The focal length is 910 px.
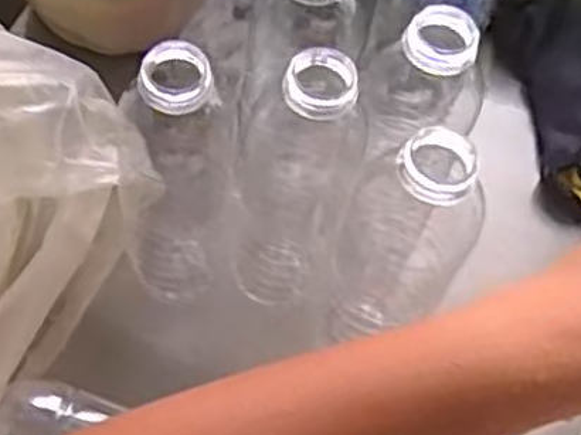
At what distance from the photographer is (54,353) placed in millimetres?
539

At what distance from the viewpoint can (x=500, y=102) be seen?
67.2 cm

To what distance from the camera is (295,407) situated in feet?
0.999

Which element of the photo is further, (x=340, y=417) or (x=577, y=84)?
(x=577, y=84)

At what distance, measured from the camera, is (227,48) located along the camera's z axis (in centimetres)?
65.4

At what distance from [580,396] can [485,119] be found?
0.370 metres

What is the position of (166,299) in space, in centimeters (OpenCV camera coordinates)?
(-7.6, 5.1, 56.0)

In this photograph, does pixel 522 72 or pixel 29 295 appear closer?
pixel 29 295

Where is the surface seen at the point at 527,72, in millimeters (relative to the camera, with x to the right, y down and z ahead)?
(163, -101, 654)

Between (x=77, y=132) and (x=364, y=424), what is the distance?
0.276m

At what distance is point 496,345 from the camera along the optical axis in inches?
12.23

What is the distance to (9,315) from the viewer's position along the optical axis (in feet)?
1.663

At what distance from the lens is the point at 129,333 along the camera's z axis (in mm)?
556

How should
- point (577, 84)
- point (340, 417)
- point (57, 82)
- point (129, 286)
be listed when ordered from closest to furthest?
point (340, 417)
point (57, 82)
point (129, 286)
point (577, 84)

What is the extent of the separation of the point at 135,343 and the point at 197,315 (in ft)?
0.138

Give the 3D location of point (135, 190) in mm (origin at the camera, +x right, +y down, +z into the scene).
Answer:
(-94, -16, 550)

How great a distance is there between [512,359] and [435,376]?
0.083 ft

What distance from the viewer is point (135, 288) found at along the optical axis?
0.557 metres

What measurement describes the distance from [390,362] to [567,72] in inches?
15.34

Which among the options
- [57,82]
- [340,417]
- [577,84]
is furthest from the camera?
[577,84]

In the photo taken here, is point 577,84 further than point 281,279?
Yes

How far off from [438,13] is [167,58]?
12.6cm

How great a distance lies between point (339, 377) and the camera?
1.017 feet
